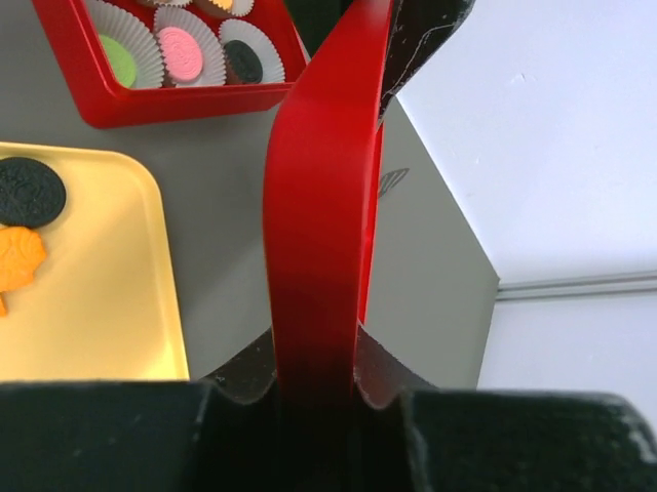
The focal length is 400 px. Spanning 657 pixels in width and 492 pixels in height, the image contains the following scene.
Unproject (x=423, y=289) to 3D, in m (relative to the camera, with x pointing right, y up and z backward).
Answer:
(0.144, -0.061, -0.608)

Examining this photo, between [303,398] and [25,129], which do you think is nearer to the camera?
[303,398]

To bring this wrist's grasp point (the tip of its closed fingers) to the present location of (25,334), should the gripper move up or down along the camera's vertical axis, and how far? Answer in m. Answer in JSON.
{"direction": "down", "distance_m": 0.034}

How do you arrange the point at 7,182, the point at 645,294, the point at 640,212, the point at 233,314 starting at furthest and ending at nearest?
the point at 645,294, the point at 640,212, the point at 233,314, the point at 7,182

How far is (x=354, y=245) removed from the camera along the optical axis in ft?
0.192

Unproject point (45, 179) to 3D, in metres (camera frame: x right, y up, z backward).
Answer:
(-0.186, 0.046, -0.262)

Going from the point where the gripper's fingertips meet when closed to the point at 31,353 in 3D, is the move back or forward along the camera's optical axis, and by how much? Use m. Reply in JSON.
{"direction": "forward", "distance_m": 0.103}

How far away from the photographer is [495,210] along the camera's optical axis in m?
0.727

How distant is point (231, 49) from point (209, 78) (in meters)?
0.051

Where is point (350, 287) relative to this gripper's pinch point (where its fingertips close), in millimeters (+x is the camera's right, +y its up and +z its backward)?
(7, 14, 87)

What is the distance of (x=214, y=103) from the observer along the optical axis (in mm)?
341

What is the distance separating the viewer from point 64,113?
288mm

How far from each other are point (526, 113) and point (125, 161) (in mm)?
536

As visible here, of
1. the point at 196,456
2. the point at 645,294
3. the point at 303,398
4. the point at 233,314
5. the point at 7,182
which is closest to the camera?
the point at 196,456

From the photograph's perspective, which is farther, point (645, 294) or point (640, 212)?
point (645, 294)

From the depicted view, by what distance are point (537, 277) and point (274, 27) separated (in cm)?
67.6

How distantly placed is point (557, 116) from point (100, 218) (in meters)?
0.586

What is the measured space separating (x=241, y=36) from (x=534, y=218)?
0.566m

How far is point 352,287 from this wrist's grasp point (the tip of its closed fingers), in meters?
0.089

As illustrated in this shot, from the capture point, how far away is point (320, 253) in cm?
5.9

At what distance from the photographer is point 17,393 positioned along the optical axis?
0.033 metres

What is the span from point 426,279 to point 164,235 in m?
0.414

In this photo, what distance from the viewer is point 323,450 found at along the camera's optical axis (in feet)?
0.253

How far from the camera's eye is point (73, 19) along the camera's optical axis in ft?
0.839

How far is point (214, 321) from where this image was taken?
0.350m

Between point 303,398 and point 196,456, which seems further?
point 303,398

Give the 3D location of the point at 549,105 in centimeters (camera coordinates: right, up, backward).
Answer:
(31.0, 20.2, -55.7)
